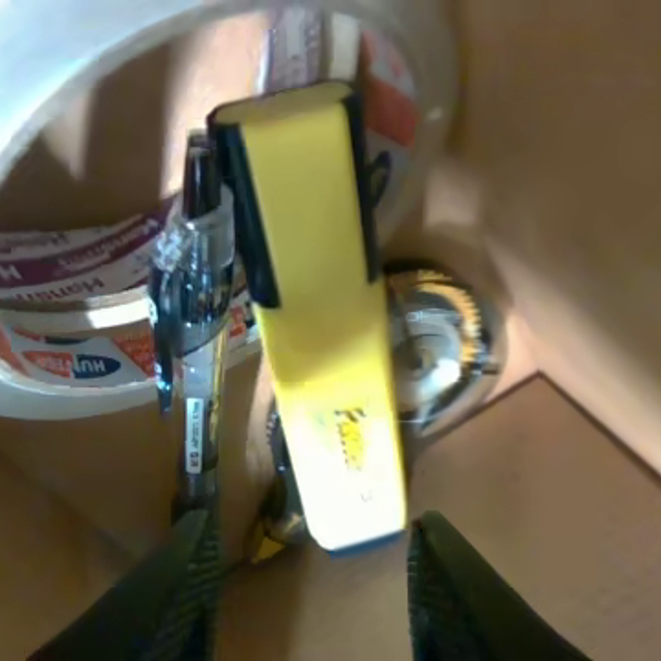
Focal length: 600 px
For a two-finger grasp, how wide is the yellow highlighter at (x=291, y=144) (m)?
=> Best guess: 0.02 m.
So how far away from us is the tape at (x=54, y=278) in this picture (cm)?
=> Around 11 cm.
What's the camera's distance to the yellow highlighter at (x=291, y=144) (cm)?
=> Estimated at 8 cm.
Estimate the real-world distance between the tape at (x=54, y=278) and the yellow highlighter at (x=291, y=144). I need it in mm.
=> 58 mm or so.
